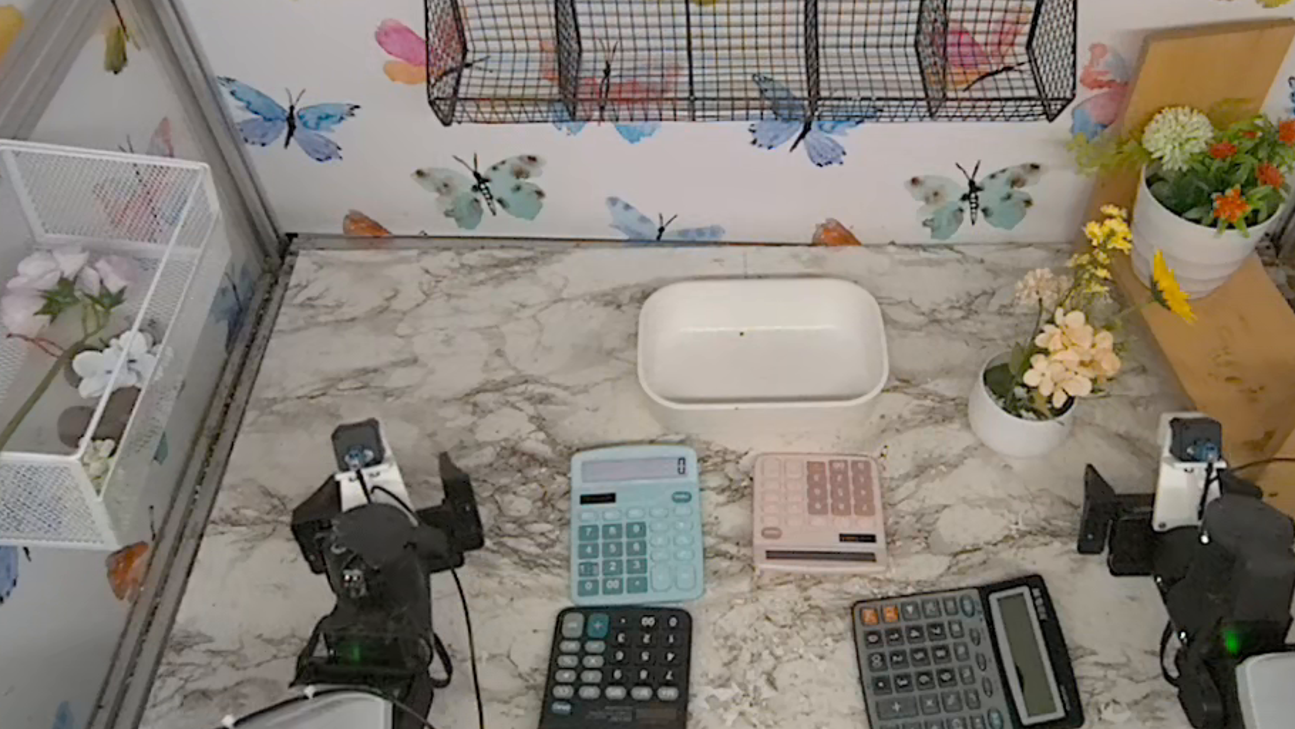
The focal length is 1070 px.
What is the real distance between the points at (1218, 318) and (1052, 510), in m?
0.265
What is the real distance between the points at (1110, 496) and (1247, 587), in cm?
15.9
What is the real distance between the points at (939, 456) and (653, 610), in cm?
32.3
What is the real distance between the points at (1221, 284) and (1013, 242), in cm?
24.0
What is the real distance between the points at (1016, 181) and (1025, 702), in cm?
57.3
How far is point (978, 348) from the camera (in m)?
1.142
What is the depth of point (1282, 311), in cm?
109.1
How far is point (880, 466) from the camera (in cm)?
104.2
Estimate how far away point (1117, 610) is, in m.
0.950
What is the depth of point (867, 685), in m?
0.898
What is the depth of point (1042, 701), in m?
0.871
